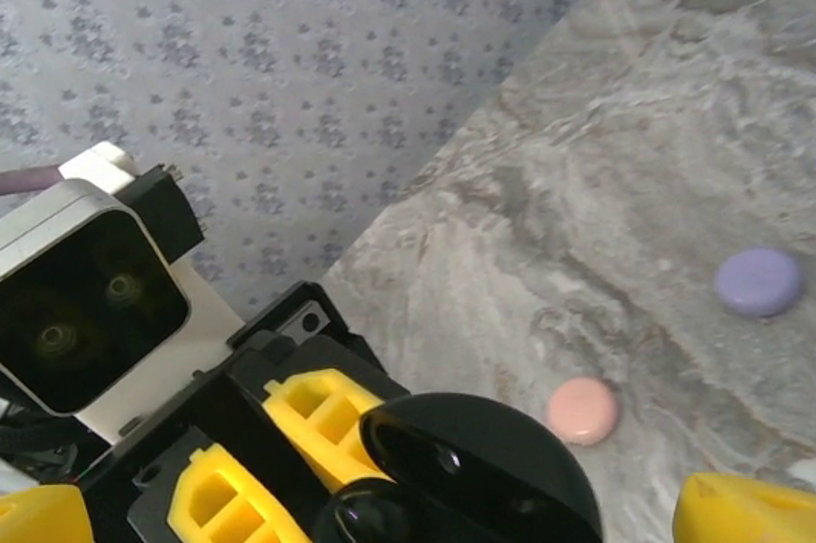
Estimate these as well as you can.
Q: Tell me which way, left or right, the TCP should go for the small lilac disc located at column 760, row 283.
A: right
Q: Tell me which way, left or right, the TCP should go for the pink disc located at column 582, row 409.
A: right
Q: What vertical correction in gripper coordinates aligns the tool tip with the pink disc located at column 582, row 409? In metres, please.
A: down by 0.188 m
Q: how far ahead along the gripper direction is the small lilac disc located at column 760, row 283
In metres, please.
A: 0.280 m
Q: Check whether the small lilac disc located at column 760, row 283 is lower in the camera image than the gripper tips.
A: no
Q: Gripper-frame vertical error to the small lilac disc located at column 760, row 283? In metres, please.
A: down by 0.096 m
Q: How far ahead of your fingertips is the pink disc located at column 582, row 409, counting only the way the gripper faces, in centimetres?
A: 26.9 cm
